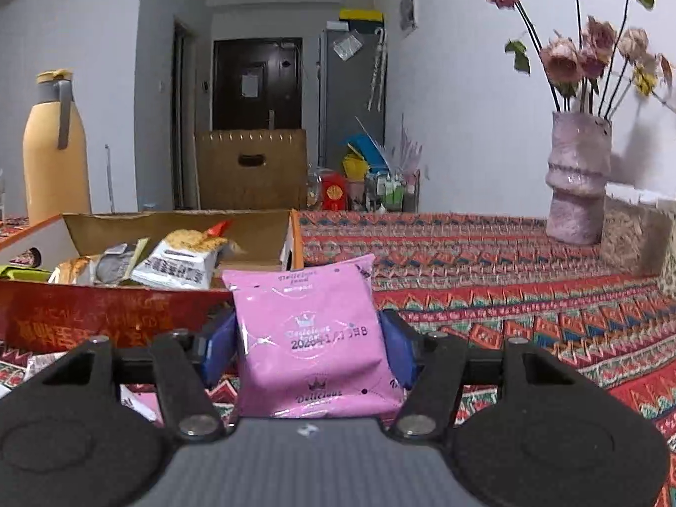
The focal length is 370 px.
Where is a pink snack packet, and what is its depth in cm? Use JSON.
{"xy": [312, 349], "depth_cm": 12.3}
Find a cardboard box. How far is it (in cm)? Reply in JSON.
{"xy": [41, 317], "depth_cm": 22.7}
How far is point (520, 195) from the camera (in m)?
0.990
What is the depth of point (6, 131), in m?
2.490
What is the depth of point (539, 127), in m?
0.864
